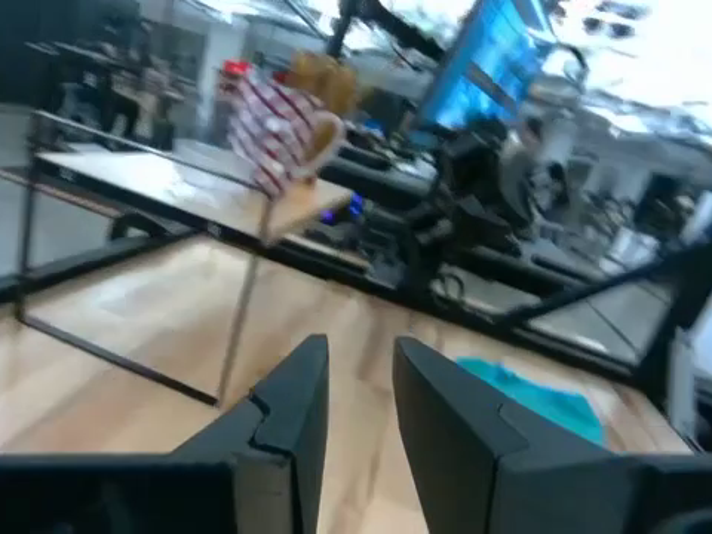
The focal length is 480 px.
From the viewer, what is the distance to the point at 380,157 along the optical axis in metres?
1.235

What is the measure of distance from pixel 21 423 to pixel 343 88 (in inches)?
19.58

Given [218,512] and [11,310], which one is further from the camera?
[11,310]

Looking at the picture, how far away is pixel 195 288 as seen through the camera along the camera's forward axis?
0.598 meters

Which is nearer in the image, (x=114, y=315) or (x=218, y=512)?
(x=218, y=512)

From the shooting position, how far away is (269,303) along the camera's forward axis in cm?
64.6

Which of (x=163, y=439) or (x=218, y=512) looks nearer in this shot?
(x=218, y=512)

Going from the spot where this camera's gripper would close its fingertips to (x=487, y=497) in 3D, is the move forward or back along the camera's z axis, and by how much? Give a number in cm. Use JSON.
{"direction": "back", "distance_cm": 4.9}

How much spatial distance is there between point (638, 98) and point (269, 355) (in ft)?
14.305

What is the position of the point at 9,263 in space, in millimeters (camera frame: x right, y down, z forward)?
(-1504, -17, 1956)

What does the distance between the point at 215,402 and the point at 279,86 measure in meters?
0.299

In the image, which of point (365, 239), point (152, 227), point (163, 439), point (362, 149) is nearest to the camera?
point (163, 439)

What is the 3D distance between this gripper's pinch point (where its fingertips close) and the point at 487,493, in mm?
52

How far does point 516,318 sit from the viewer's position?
83.9 centimetres

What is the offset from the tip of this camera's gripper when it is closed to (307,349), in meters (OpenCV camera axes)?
(-0.011, -0.004, -0.015)

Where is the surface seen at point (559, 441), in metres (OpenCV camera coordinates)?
(0.026, 0.022, 0.063)

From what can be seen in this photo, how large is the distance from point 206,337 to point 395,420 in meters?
0.217

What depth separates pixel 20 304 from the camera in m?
0.420

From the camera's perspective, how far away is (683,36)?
377.3cm

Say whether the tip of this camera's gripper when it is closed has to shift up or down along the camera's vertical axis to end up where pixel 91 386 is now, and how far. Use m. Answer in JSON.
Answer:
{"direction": "down", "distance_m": 0.078}

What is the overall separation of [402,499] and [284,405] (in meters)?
0.366

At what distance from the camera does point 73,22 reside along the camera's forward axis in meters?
4.248

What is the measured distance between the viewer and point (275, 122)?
18.44 inches

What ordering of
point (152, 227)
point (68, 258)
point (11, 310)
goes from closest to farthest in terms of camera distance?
1. point (11, 310)
2. point (68, 258)
3. point (152, 227)

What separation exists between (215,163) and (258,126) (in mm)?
76

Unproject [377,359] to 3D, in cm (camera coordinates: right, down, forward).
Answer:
(2.5, 11.6, 60.3)

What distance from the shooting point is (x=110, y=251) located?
1.978ft
